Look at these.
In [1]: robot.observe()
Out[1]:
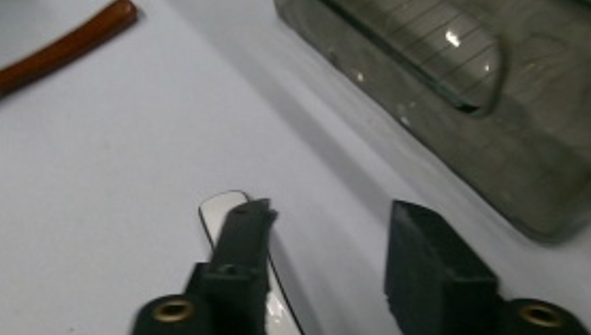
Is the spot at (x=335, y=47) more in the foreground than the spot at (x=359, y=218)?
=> no
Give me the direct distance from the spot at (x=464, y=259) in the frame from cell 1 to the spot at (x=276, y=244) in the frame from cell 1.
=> approximately 84 mm
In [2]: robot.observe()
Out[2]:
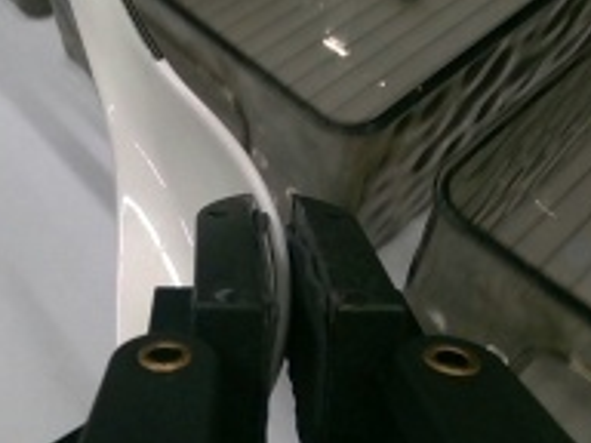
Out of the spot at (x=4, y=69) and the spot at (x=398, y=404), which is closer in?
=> the spot at (x=398, y=404)
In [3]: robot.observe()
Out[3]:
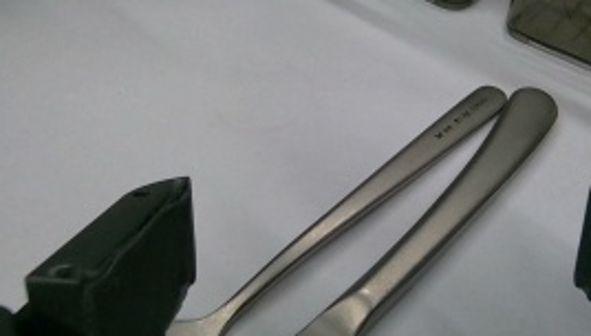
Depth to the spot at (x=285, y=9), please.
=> approximately 227 mm
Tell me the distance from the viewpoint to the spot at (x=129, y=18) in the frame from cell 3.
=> approximately 236 mm
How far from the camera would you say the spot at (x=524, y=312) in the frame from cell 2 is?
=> approximately 140 mm
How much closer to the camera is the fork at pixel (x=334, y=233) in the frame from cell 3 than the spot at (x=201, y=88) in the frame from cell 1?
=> 49 mm
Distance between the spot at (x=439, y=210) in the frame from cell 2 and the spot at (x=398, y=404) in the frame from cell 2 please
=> approximately 75 mm
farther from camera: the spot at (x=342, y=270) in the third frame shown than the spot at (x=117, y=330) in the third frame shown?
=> yes
